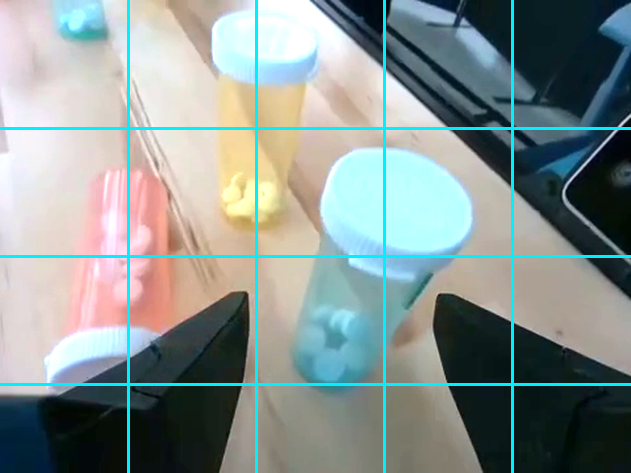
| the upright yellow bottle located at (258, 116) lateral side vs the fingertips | left |
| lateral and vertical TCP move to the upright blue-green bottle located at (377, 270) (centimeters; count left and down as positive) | (-0.1, -2.6) |
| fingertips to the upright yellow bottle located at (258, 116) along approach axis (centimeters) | 2.2 |
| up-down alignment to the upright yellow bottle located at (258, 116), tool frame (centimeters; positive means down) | -4.8 |
